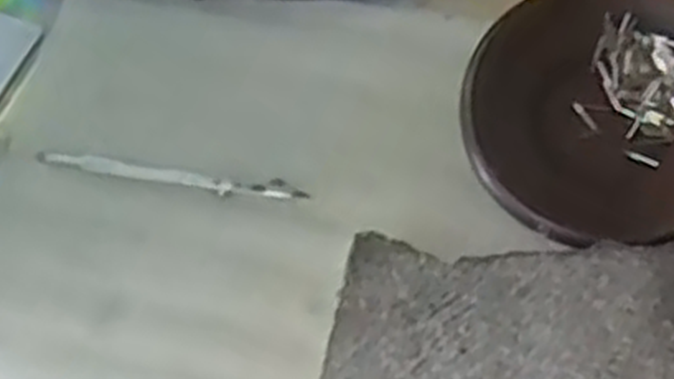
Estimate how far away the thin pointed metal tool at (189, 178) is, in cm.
41.4
